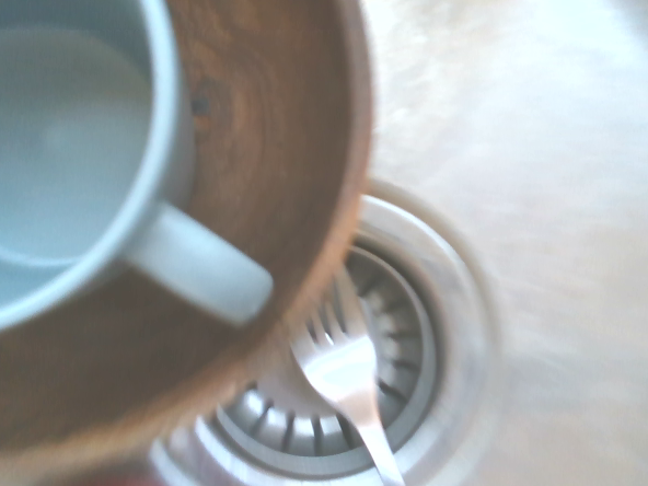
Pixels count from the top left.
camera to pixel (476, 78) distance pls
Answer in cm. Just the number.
22.1
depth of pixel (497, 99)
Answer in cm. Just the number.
22.2
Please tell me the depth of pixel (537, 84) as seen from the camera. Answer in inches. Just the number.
8.7
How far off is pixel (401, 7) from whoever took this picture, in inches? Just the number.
8.7
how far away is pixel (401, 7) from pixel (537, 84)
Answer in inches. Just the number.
2.1
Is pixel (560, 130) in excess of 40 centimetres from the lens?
no
